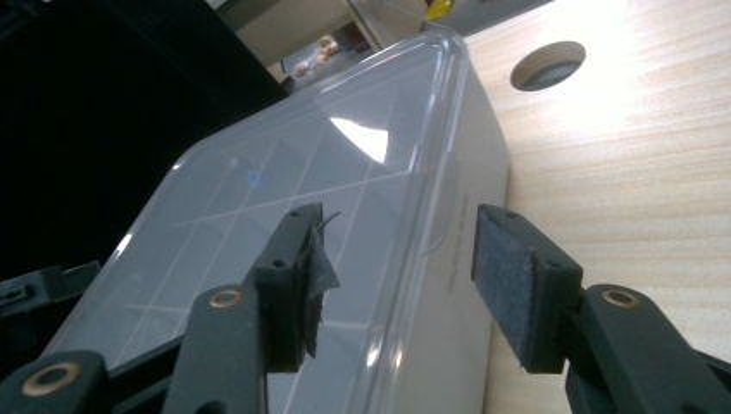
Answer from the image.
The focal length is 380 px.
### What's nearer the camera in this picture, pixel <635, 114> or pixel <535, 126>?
pixel <635, 114>

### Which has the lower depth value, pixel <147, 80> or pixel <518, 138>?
pixel <518, 138>

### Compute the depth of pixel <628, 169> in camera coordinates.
188 millimeters

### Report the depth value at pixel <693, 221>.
159 millimeters

